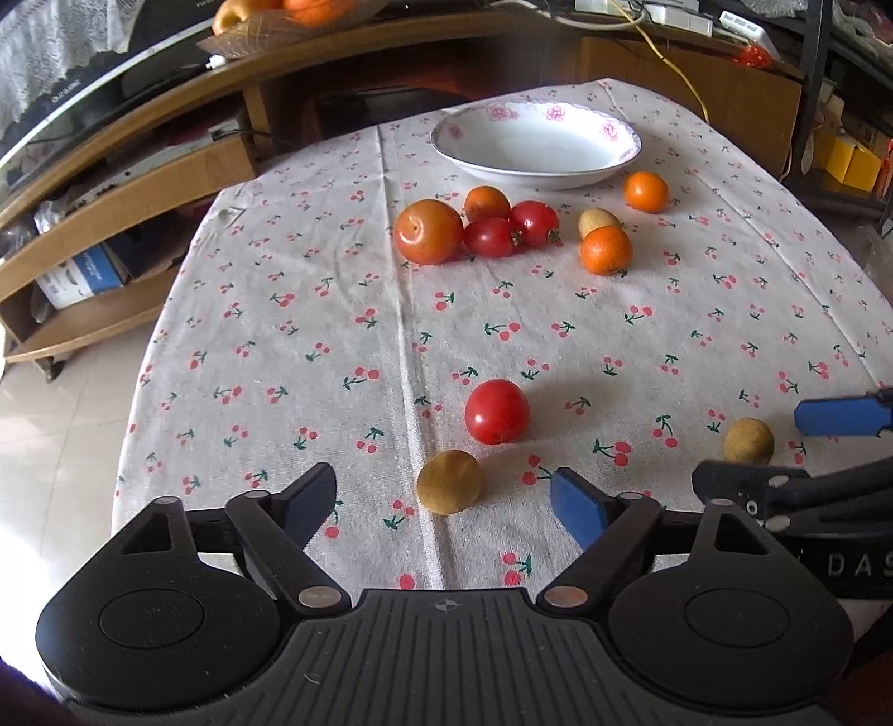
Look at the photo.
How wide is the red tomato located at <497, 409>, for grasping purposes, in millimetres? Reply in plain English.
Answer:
The real width of the red tomato located at <497, 409> is roughly 28 mm.
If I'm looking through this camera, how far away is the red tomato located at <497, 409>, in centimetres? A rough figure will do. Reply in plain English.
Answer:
The distance from the camera to the red tomato located at <497, 409> is 17 cm.
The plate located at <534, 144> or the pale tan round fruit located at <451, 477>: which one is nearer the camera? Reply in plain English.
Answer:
Of the plate located at <534, 144> and the pale tan round fruit located at <451, 477>, the shallower in depth is the pale tan round fruit.
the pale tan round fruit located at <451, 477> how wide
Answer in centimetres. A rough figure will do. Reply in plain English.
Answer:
The estimated width of the pale tan round fruit located at <451, 477> is 3 cm.
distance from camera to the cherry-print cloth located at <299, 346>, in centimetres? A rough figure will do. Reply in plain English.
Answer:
Measured from the camera, the cherry-print cloth located at <299, 346> is 23 cm away.
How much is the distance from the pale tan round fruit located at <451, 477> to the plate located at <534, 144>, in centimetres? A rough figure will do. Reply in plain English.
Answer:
The segment joining the pale tan round fruit located at <451, 477> and the plate located at <534, 144> has a length of 34 cm.
